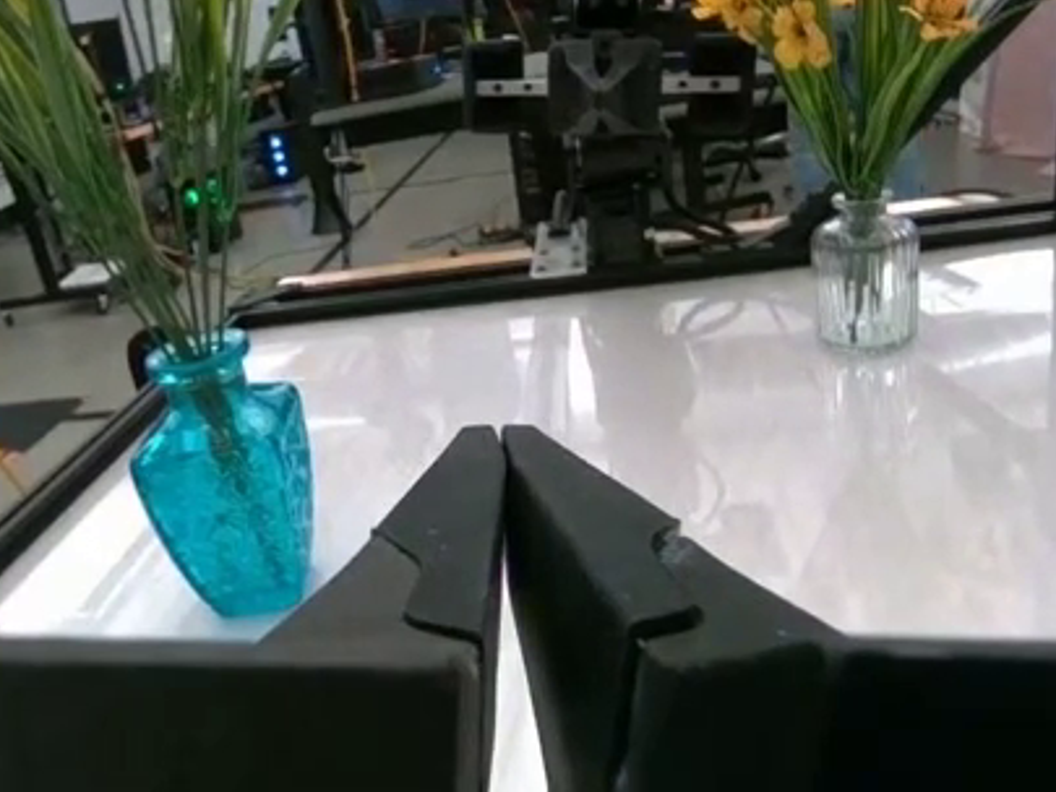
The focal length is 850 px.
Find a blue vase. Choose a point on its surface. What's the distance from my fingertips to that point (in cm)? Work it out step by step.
Where the fingertips would meet: at (505, 479), depth ≈ 11.0 cm
Blue vase: at (220, 467), depth ≈ 37.5 cm
Ahead = object depth - fingertip depth = 37.5 - 11.0 = 26.5 cm
Right of the fingertips ≈ -10.2 cm
Down from the fingertips ≈ 4.1 cm
Straight-line distance = sqrt(ahead^2 + right^2 + down^2) = sqrt(26.5^2 + (-10.2)^2 + 4.1^2) = 28.7 cm
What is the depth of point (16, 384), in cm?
326.0
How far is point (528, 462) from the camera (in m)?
0.09
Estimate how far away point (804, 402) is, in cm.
48.6
